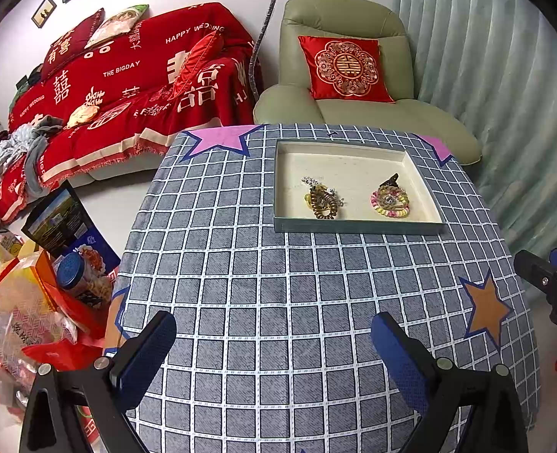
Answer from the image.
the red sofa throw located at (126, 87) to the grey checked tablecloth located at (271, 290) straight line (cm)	164
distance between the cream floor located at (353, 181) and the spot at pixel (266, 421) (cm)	41
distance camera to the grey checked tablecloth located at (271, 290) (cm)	30
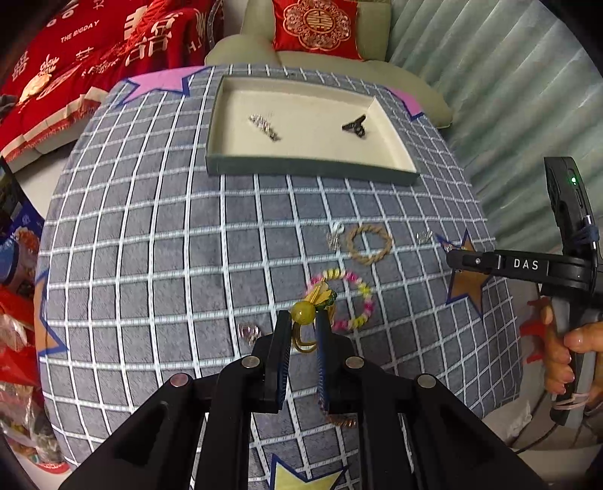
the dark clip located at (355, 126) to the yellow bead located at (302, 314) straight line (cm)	32
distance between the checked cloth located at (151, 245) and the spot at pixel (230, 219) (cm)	9
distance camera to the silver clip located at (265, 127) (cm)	29
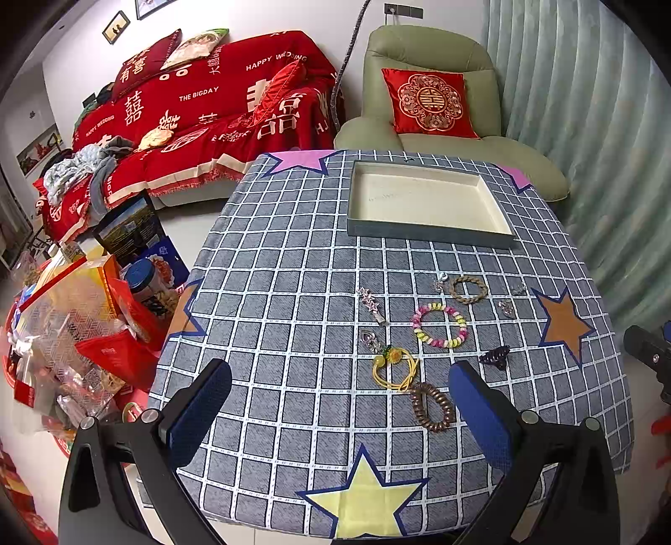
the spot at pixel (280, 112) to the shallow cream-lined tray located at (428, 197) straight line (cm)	74
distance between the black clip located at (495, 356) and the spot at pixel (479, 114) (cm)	130
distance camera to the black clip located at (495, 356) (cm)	27
